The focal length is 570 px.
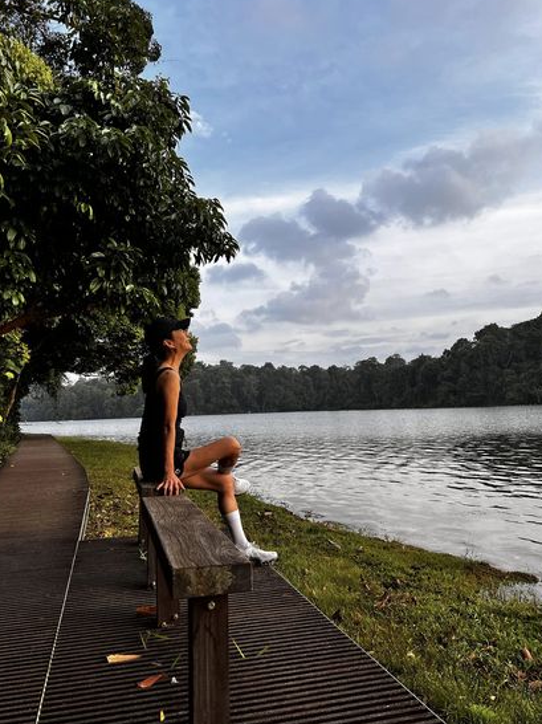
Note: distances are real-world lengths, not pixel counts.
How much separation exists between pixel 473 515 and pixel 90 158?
35.5 feet

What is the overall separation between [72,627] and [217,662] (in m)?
2.03

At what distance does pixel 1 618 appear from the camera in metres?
4.29

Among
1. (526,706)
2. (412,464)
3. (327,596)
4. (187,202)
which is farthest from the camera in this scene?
(412,464)

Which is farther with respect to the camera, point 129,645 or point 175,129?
point 175,129

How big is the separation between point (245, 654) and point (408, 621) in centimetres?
193

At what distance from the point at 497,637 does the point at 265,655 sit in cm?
229

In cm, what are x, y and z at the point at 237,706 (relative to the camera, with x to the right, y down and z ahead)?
(-17, 178, 299)

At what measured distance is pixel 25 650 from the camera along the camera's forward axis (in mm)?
3722

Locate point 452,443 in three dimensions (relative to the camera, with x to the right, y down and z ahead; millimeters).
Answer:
(10536, 4727, 33533)

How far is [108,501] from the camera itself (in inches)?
405

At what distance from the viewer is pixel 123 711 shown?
2.94 m

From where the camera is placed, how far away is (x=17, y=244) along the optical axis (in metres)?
6.86

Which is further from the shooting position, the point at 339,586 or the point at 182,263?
the point at 182,263

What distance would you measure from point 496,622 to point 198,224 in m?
5.87

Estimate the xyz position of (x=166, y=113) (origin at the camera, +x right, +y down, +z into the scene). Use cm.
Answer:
(-145, -343, 789)

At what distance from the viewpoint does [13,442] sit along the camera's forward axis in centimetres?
2557

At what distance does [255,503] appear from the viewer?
42.3ft

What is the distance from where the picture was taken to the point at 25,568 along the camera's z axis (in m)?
5.59

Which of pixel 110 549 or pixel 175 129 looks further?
pixel 175 129

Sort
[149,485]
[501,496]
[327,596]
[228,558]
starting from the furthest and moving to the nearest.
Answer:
[501,496], [327,596], [149,485], [228,558]

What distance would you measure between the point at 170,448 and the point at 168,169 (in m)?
4.69

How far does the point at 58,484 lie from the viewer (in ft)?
38.8
